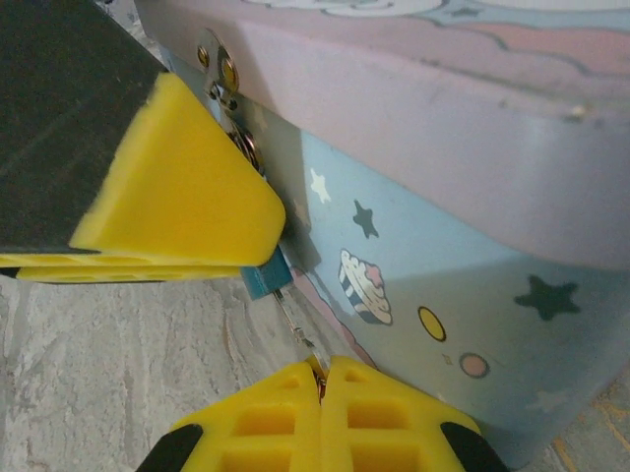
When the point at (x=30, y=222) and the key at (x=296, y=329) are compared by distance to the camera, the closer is the point at (x=30, y=222).
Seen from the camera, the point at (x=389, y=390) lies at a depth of 7.5cm.
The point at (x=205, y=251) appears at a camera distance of 7.6cm.
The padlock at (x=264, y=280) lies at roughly 9.1cm from the camera.
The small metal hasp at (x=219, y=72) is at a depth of 8.2cm.
